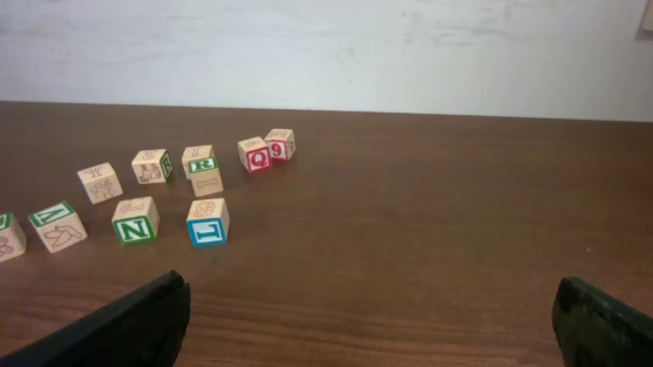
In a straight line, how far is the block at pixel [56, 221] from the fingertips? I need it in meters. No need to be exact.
0.37
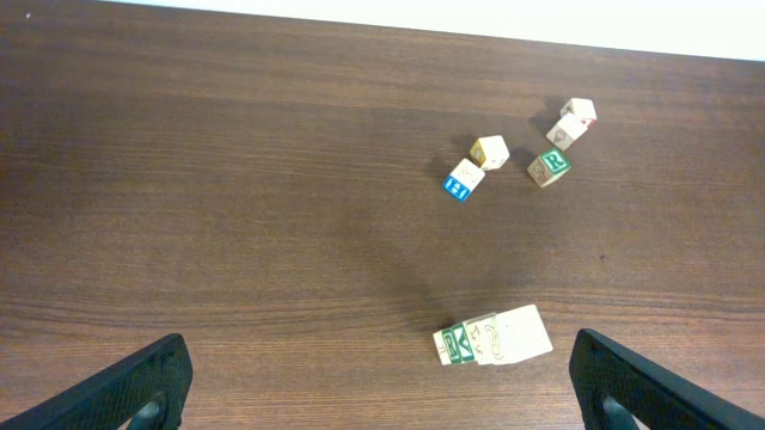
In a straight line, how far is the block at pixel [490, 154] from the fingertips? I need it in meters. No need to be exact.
0.39
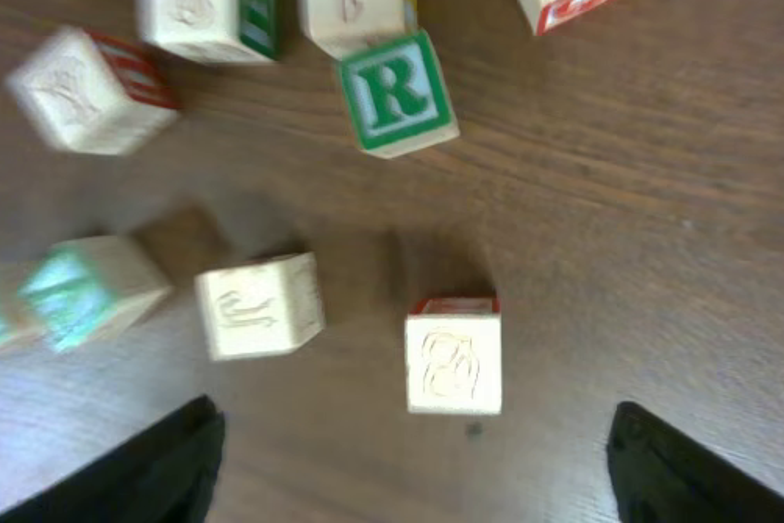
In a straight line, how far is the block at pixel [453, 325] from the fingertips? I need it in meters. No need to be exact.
0.06
